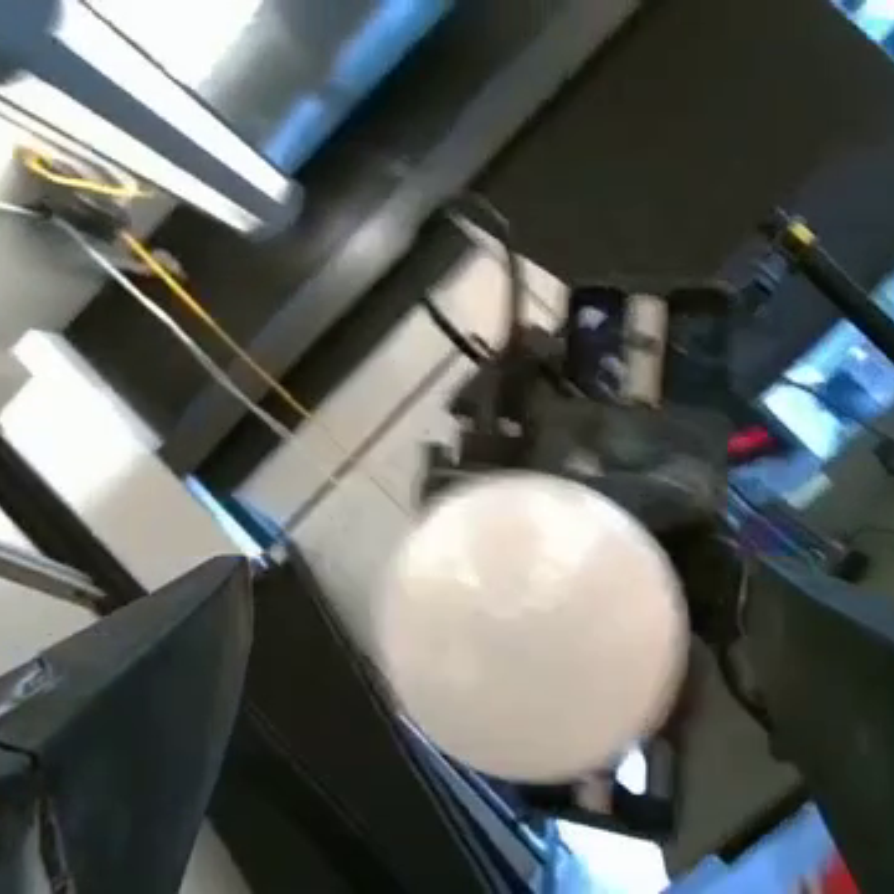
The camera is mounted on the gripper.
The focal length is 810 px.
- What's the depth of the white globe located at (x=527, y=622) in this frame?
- Measured from the camera, the white globe located at (x=527, y=622) is 0.138 m away.
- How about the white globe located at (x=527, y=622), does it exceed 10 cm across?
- No
